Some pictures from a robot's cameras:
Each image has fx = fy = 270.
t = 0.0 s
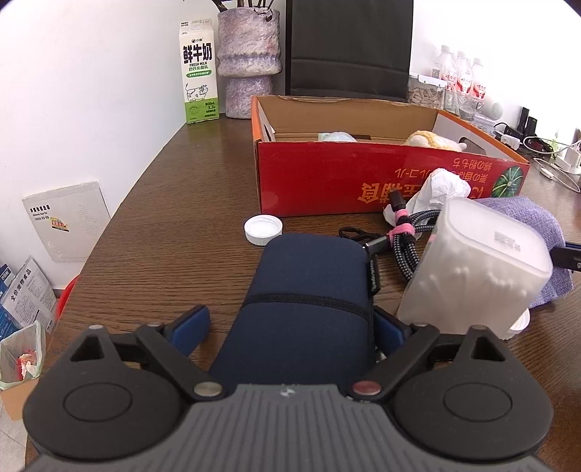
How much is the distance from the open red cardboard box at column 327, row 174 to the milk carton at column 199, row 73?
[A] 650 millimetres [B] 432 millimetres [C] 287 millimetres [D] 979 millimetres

[B] 432 millimetres

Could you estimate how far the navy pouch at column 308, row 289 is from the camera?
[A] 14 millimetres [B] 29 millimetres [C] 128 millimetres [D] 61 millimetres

[C] 128 millimetres

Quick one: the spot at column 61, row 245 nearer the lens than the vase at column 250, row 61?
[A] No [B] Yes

[A] No

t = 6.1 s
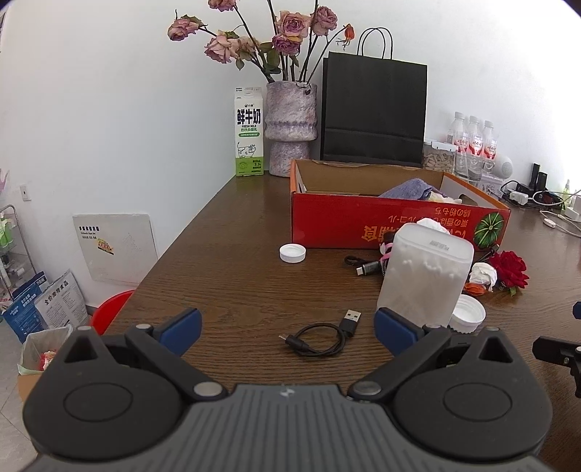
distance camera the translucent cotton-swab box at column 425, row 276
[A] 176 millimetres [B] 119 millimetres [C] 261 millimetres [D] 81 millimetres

[A] 176 millimetres

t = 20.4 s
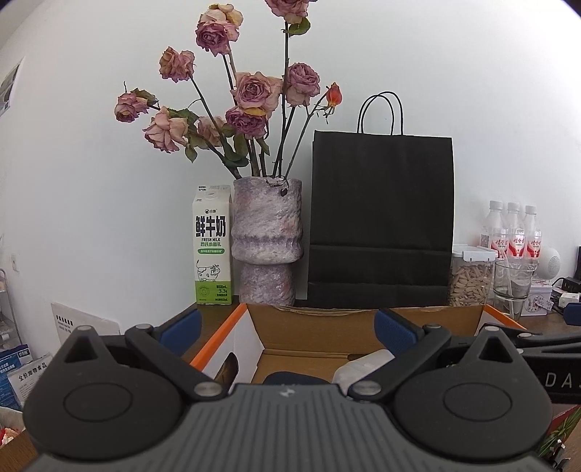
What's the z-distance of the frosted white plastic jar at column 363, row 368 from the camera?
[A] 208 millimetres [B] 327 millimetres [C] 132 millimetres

[A] 208 millimetres

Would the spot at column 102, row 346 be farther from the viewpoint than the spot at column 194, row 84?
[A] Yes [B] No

[B] No

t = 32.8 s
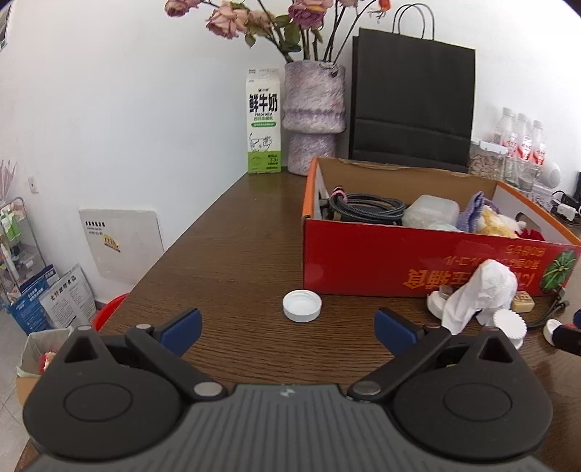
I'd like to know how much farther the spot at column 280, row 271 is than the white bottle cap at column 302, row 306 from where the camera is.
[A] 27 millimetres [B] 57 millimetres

[B] 57 millimetres

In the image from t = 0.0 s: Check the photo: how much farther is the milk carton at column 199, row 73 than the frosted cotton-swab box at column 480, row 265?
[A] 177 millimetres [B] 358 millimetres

[B] 358 millimetres

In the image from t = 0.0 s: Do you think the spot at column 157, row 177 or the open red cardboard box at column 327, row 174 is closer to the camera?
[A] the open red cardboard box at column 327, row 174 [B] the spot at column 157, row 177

[A] the open red cardboard box at column 327, row 174

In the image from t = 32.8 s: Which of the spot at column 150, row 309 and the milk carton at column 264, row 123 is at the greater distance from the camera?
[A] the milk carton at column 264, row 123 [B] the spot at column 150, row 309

[A] the milk carton at column 264, row 123

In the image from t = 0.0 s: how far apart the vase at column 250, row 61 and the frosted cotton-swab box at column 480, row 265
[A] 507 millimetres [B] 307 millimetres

[A] 507 millimetres

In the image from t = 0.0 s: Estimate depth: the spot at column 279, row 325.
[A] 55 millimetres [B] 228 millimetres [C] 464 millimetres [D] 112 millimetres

[D] 112 millimetres

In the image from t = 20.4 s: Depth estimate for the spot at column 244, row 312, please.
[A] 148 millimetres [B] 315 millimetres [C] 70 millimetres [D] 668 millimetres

[B] 315 millimetres

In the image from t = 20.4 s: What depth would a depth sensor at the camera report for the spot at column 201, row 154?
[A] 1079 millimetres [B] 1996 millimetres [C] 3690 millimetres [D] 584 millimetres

[D] 584 millimetres

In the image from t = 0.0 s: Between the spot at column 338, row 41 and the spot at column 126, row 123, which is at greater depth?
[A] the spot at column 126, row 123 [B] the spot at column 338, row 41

[A] the spot at column 126, row 123

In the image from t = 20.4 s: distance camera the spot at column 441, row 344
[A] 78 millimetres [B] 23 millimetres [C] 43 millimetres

[A] 78 millimetres

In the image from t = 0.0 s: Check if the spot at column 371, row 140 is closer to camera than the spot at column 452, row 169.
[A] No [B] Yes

[A] No

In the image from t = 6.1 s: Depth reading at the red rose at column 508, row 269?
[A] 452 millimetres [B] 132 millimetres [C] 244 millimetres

[C] 244 millimetres

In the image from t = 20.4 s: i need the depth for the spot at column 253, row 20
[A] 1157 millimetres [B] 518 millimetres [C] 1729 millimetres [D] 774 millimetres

[B] 518 millimetres

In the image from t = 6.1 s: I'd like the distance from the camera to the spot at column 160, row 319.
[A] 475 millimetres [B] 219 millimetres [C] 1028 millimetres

[B] 219 millimetres

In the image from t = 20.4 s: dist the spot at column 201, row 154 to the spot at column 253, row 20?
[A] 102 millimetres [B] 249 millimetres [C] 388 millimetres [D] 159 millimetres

[C] 388 millimetres

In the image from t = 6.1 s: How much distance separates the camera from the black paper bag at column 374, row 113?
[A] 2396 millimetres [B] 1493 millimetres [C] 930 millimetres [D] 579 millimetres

[D] 579 millimetres

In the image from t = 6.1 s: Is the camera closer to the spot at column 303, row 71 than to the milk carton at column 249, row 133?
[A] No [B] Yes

[B] Yes

